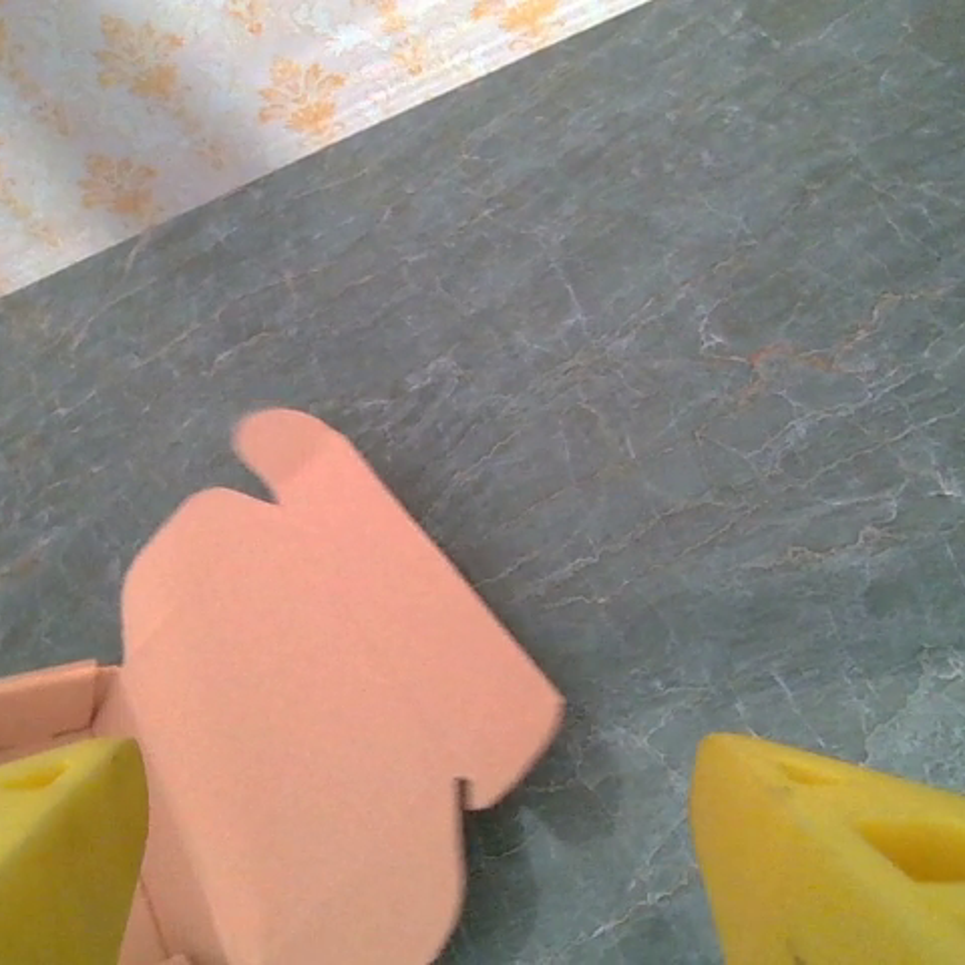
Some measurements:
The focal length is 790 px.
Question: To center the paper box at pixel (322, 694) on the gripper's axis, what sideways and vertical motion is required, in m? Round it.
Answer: 0.03m to the left; 0.13m down.

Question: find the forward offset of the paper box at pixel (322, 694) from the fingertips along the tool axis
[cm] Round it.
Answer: 16cm.

